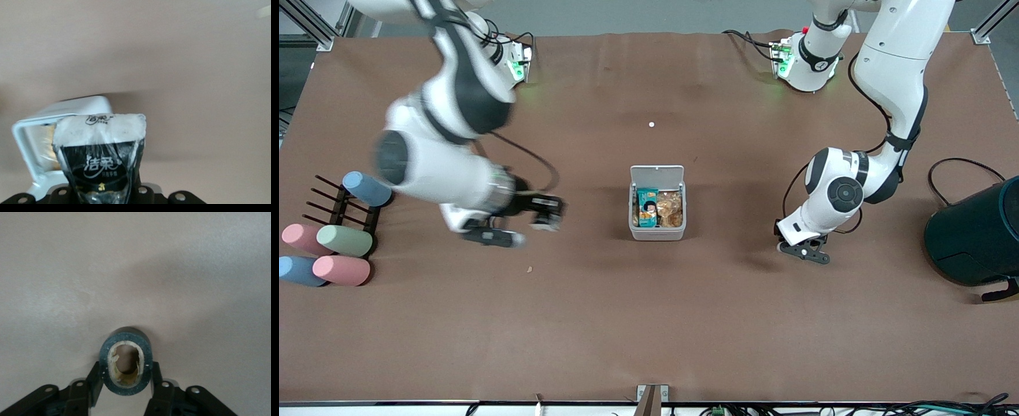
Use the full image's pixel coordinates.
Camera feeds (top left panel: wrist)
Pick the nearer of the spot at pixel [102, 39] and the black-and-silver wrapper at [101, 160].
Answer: the black-and-silver wrapper at [101, 160]
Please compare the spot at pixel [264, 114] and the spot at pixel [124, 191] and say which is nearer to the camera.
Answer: the spot at pixel [124, 191]
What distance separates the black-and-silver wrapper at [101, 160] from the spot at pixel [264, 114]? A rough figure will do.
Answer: 0.36 metres
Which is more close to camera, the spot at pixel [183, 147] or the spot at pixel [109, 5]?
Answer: the spot at pixel [109, 5]
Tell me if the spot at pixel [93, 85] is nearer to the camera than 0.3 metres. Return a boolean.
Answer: false
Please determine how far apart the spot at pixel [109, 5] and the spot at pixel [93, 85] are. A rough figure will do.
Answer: 0.16 metres
